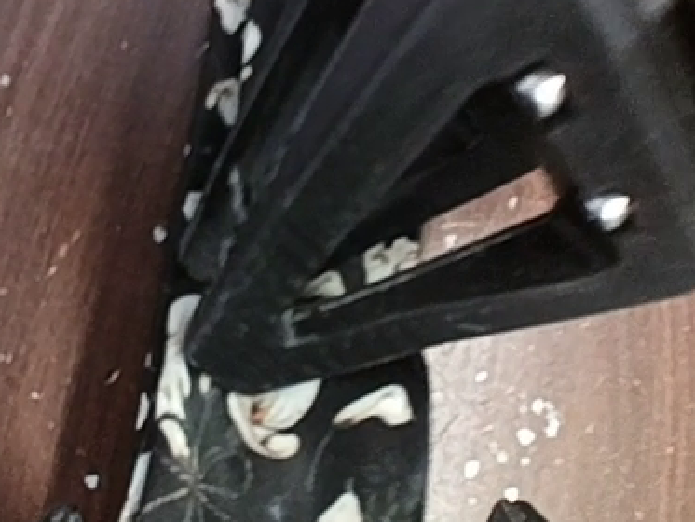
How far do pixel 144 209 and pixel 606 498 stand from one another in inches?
5.41

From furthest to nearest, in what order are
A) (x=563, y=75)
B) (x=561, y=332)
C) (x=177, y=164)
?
(x=561, y=332) > (x=177, y=164) > (x=563, y=75)

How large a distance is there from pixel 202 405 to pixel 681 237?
80mm

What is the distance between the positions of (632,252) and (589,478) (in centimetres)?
9.4

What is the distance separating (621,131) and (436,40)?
2.5cm

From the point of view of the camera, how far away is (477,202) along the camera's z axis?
0.160 metres

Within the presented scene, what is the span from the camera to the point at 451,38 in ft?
0.198

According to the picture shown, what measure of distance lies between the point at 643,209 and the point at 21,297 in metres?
0.116

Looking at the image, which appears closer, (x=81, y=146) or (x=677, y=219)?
(x=677, y=219)

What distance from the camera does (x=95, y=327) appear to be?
0.401 feet

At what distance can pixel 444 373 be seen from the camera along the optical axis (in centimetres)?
14.5

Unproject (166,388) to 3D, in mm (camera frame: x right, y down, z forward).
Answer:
(-31, 22, 104)

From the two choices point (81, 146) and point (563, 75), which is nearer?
point (563, 75)

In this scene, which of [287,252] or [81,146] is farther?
[81,146]

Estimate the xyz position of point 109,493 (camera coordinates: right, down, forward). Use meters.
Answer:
(-0.047, 0.048, 0.114)

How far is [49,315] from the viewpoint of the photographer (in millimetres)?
119

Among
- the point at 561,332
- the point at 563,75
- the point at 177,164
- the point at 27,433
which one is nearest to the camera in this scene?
the point at 563,75

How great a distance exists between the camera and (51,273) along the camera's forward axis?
4.80 inches

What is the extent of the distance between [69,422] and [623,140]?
0.363 ft

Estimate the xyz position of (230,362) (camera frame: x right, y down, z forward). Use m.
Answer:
(-0.018, 0.016, 0.093)

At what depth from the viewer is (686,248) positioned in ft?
0.259

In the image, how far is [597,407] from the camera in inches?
6.16

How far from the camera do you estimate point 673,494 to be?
15.8 cm
